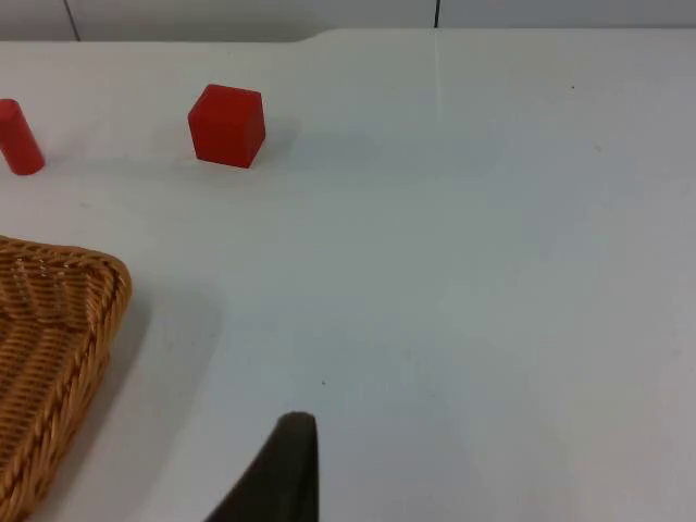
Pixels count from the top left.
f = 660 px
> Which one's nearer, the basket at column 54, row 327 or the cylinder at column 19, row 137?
The basket
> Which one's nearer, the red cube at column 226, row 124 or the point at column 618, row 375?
The point at column 618, row 375
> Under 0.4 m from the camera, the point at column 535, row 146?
No
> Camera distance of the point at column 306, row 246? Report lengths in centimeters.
53.0 cm
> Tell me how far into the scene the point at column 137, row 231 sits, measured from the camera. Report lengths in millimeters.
543 mm
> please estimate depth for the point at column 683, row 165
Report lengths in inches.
23.2 in
